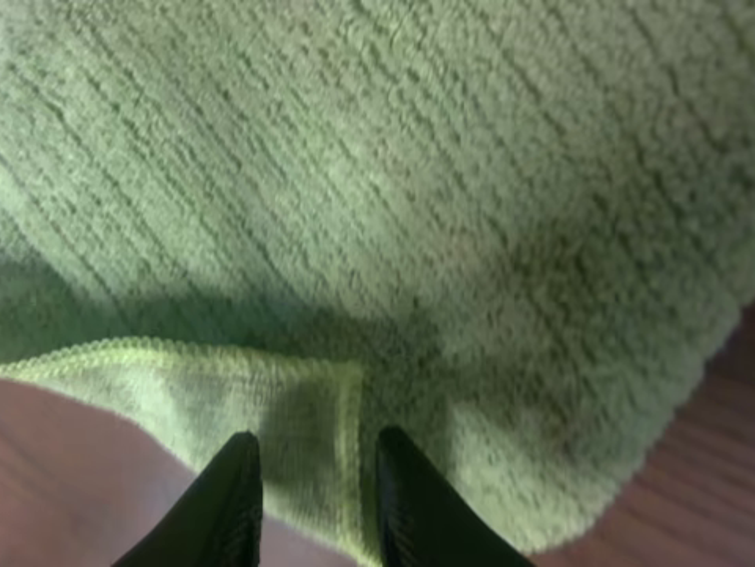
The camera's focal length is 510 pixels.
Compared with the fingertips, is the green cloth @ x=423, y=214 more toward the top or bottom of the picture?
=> Top.
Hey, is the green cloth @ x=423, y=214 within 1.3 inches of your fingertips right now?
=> No.
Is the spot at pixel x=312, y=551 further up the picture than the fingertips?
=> No.
